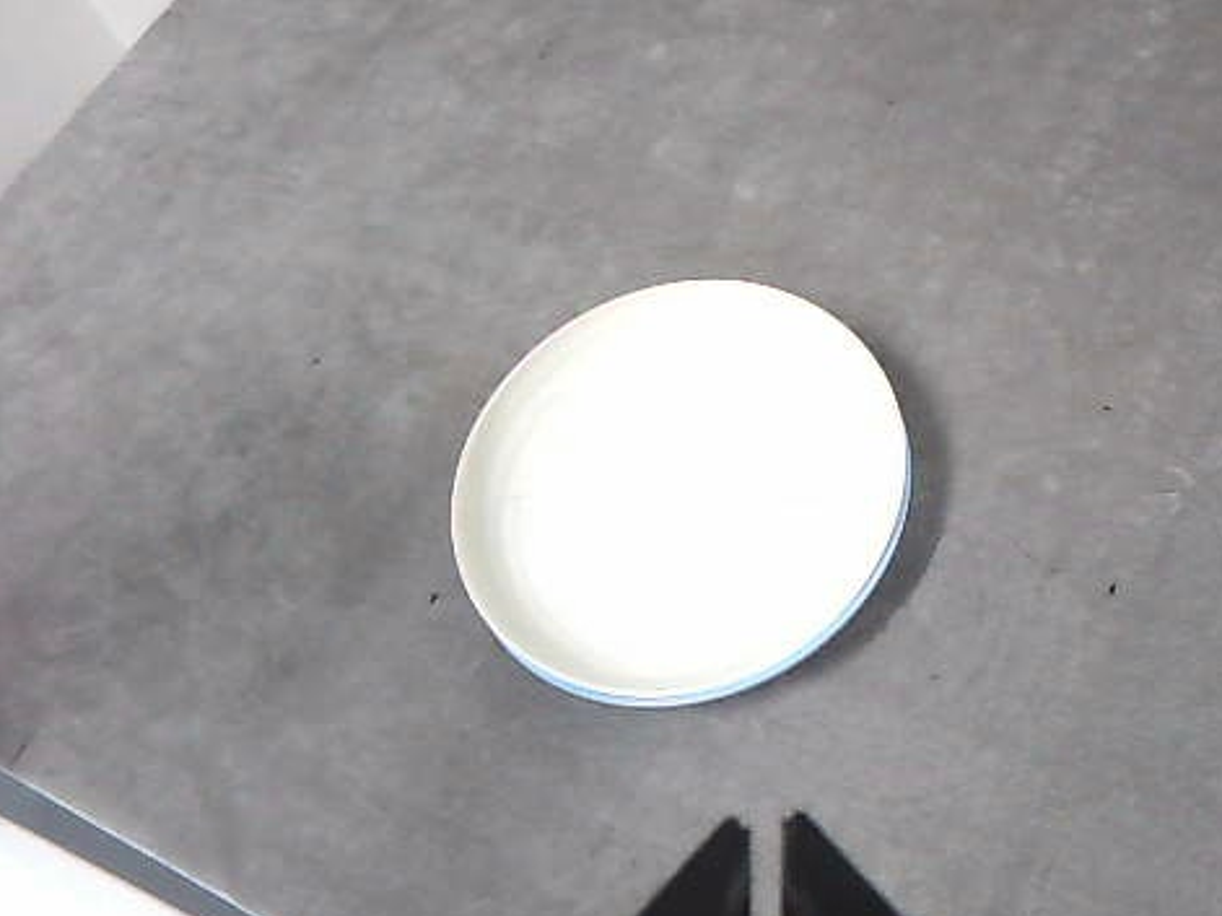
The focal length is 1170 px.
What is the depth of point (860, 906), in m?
0.10
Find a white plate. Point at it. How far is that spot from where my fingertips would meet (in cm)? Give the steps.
Where the fingertips would meet: pixel (769, 856), depth: about 12.3 cm
White plate: pixel (678, 499), depth: about 52.0 cm
Forward = object depth - fingertip depth = 52.0 - 12.3 = 39.7 cm
Right of the fingertips: about -3.8 cm
Down from the fingertips: about -6.3 cm
Total distance = sqrt(forward^2 + right^2 + down^2) = sqrt(39.7^2 + (-3.8)^2 + (-6.3)^2) = 40.4 cm
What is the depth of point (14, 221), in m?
0.75
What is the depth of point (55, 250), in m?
0.72
